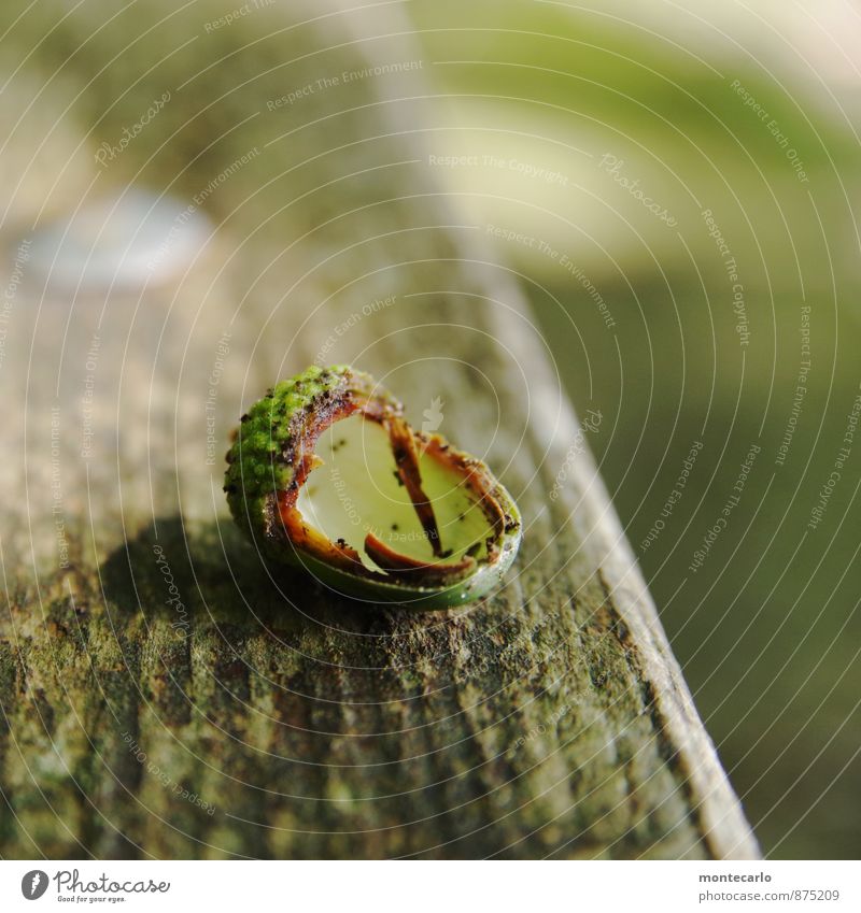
Along the camera's viewing axis, point (385, 526) is 8.9 cm out.
From where the picture was taken, the acorn is about 9.1 cm away.
Along the camera's viewing axis, point (179, 493) is 9.8 cm out.
Relative to the camera, point (460, 767) sits at a depth of 8.2 cm.
Straight-line distance, point (233, 556) to the acorn located at (366, 496): 1.0 cm.
Along the camera's viewing axis, point (233, 556) is 9.2 cm out.
